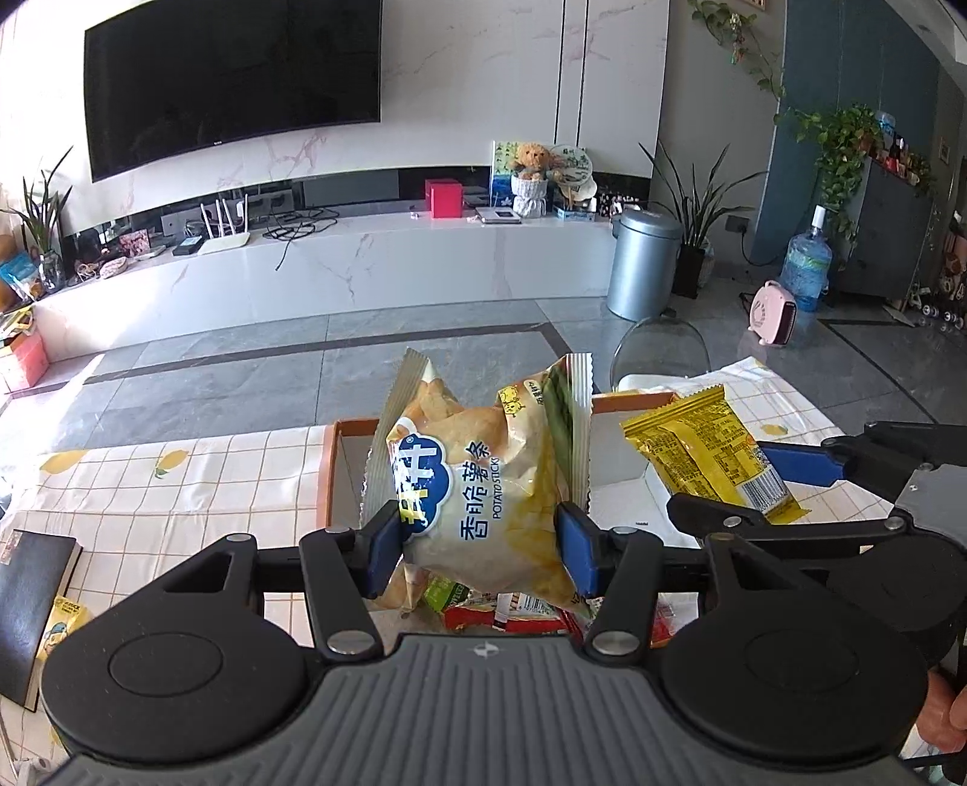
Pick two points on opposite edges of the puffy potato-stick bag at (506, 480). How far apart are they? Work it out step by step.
True span ≈ 7.8 cm
Edge pixels: (366, 477), (588, 482)
Apparent span = √((588 - 366)² + (482 - 477)²) = 222 px
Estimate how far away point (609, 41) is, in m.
1.335
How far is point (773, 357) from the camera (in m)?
1.527
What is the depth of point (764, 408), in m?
0.555
